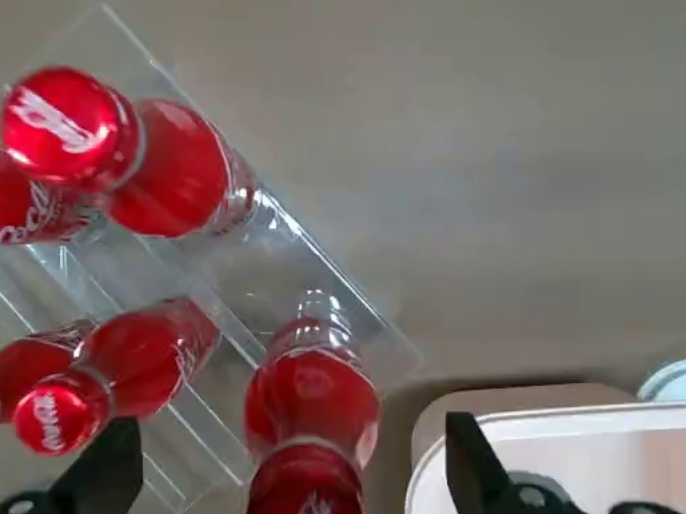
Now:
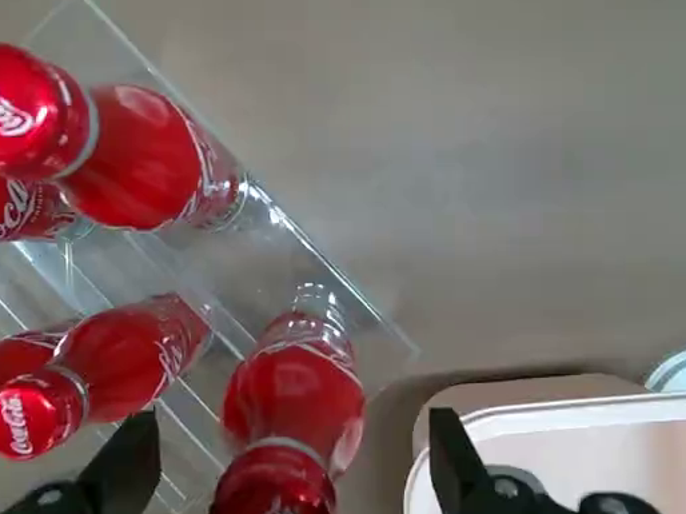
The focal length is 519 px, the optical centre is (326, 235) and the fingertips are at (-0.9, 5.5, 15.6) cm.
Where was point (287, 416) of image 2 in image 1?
[310, 417]
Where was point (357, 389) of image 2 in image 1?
[372, 392]
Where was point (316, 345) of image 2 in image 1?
[333, 350]
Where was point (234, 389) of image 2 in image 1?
[255, 391]
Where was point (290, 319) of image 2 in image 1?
[305, 325]
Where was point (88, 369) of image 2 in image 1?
[113, 369]
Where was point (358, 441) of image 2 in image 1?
[374, 442]
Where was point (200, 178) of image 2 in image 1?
[226, 189]
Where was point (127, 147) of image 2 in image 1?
[167, 161]
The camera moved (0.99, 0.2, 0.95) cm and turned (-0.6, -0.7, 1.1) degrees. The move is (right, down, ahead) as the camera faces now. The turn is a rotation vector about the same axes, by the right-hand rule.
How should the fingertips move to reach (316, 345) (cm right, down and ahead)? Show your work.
Match in image 1: (333, 350)
Lens distortion: small
Without the rotation = (333, 350) rotated by (0.6, 0.7, -1.1) degrees = (341, 344)
Parallax in x = 341 − 316 = 25 px
Pixels from centre = 341 − 326 = 15 px
Depth = (focal length × move right − pixels from centre × move ahead) / parallax = (519 × 0.99 − 15 × 0.95) / 25 = (513.81 − 14.25) / 25 = 499.56 / 25 = 20.0 cm
Right of the camera = (x − centre x) × depth / focal length = (316 − 326) × 20.0 / 519 = -0.4 cm
Down from the camera = (y − centre y) × depth / focal length = (345 − 235) × 20.0 / 519 = 4.2 cm
From the fingertips = (right, down, depth) − fingertips = (-0.4, 4.2, 20.0) − (-0.9, 5.5, 15.6) = (0.5, -1.3, 4.4) cm
If I closed now, would that point be between the fingertips? no
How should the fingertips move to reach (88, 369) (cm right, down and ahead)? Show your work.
Match in image 1: (113, 369)
Lens distortion: small
Without the rotation = (113, 369) rotated by (0.6, 0.7, -1.1) degrees = (123, 367)
Parallax in x = 123 − 88 = 35 px
Pixels from centre = 123 − 326 = -203 px
Depth = (focal length × move right − pixels from centre × move ahead) / parallax = (519 × 0.99 − (-203) × 0.95) / 35 = (513.81 − (-192.85)) / 35 = 706.66 / 35 = 20.2 cm
Right of the camera = (x − centre x) × depth / focal length = (88 − 326) × 20.2 / 519 = -9.3 cm
Down from the camera = (y − centre y) × depth / focal length = (369 − 235) × 20.2 / 519 = 5.2 cm
From the fingertips = (right, down, depth) − fingertips = (-9.3, 5.2, 20.2) − (-0.9, 5.5, 15.6) = (-8.4, -0.3, 4.6) cm
If I closed now, would that point be between the fingertips? no
